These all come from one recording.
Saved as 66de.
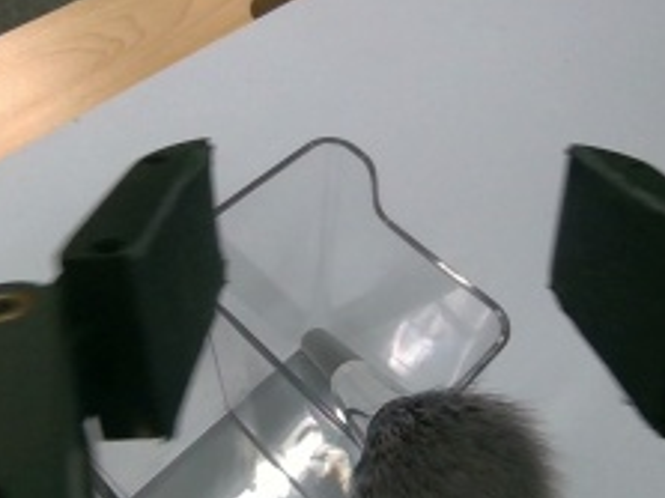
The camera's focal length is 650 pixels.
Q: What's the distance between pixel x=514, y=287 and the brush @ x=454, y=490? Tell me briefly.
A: 7.0 inches or so.
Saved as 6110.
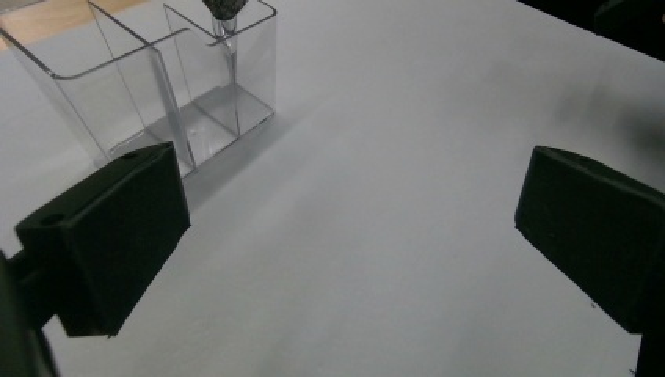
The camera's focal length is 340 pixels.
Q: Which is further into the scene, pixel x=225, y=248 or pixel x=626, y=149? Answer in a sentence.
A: Pixel x=626, y=149 is the more distant one.
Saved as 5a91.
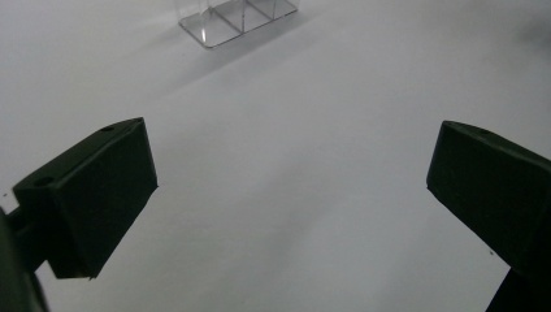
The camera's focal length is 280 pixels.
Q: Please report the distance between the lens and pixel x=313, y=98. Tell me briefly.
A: 9.8 inches or so.
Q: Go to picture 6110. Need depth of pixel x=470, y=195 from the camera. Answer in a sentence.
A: Pixel x=470, y=195 sits about 10.1 inches away.
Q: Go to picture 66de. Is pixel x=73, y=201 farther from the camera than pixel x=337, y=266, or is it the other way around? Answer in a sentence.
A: The farther one is pixel x=73, y=201.
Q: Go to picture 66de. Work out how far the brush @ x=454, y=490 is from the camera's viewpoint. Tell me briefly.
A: Depth: 3.1 inches.
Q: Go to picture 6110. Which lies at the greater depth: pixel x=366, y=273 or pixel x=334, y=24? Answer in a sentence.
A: The farther one is pixel x=334, y=24.
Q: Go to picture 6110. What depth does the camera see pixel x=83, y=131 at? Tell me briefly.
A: 6.7 inches, roughly.
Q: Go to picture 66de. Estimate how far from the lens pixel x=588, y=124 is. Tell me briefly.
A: Looks like 11.8 inches.
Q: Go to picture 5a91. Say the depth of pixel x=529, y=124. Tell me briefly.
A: Depth: 10.1 inches.
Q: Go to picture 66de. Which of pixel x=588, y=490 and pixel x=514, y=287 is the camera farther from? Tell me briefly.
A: Pixel x=514, y=287.
